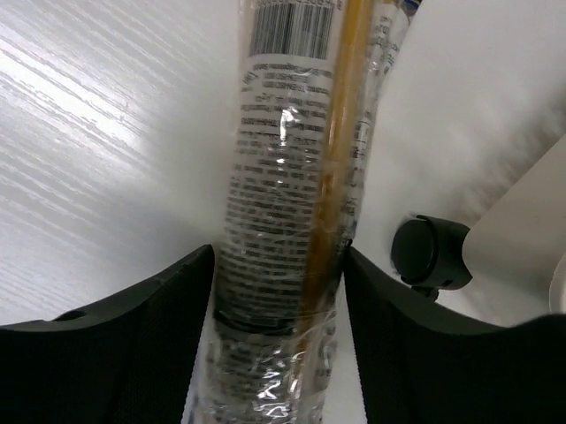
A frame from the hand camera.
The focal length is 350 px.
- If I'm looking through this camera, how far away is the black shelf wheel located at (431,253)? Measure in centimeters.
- 15.7 cm.
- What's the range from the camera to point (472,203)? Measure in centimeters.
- 18.8 cm.
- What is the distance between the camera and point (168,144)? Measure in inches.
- 5.4 in.
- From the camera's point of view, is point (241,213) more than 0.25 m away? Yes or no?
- No.
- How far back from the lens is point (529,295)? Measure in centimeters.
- 12.6 cm.
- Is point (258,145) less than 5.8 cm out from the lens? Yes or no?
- No.
